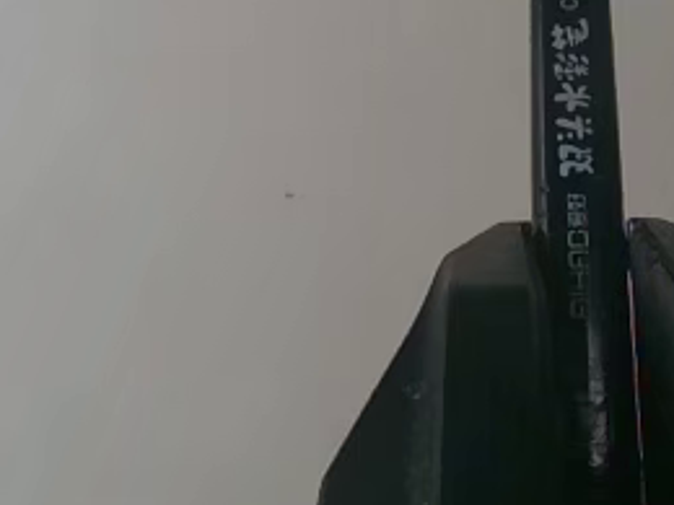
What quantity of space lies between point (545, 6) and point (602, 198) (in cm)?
2.4

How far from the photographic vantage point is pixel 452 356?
71 millimetres

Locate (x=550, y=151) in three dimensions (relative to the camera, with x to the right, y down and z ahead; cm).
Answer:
(2.1, -1.0, 9.6)

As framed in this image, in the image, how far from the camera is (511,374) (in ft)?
0.228

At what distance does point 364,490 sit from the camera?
0.066 metres

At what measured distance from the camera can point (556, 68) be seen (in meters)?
0.100

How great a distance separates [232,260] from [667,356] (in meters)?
0.131

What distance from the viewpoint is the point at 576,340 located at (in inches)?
3.40

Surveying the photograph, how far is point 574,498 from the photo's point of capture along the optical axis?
81 millimetres

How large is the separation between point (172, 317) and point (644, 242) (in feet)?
0.417

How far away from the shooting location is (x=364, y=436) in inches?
2.73

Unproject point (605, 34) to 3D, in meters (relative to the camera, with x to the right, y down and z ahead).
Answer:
(0.027, -0.022, 0.100)

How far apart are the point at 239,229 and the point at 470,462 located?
0.139 meters

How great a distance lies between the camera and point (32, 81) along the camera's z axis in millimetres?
245

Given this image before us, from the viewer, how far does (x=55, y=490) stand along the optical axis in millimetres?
191

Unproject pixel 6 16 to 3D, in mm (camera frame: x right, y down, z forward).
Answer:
(-80, -58, 260)

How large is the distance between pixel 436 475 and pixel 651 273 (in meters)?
0.028
